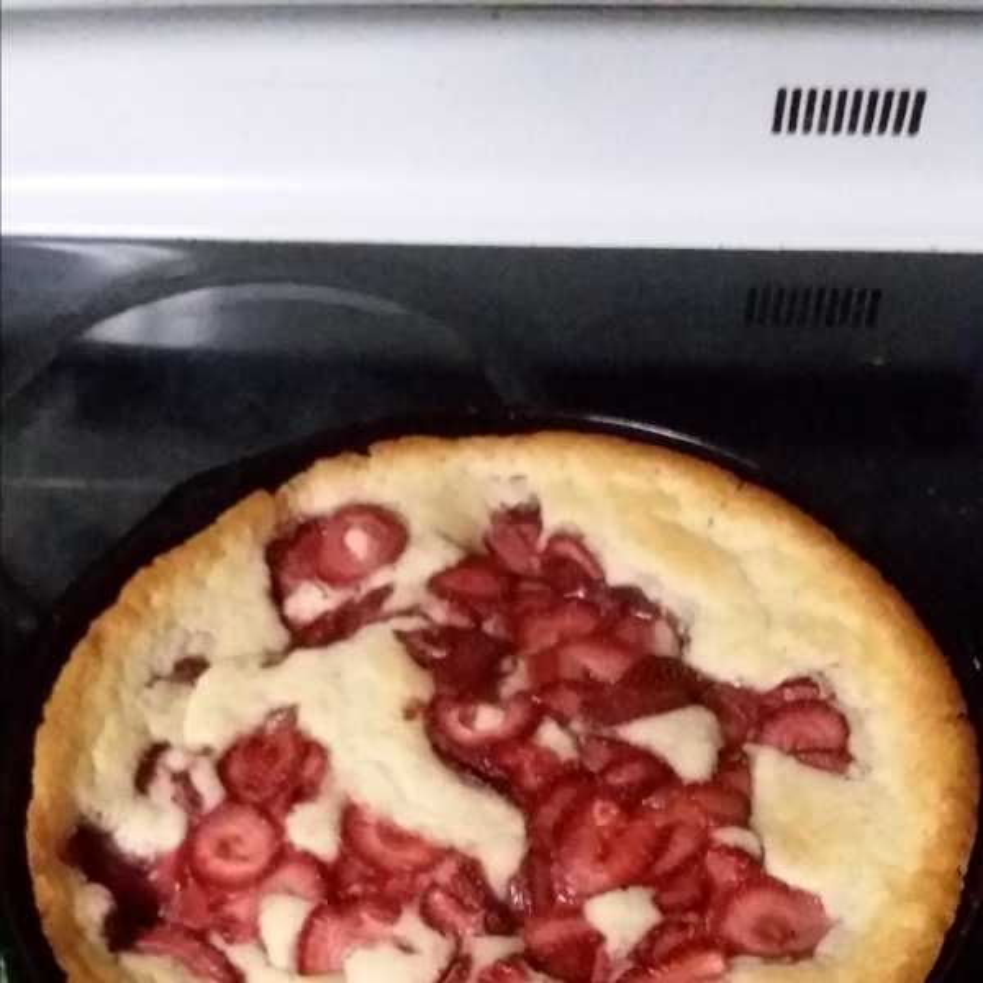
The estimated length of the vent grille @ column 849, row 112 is 6.2 cm.
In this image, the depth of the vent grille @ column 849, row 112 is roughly 102.8 cm.
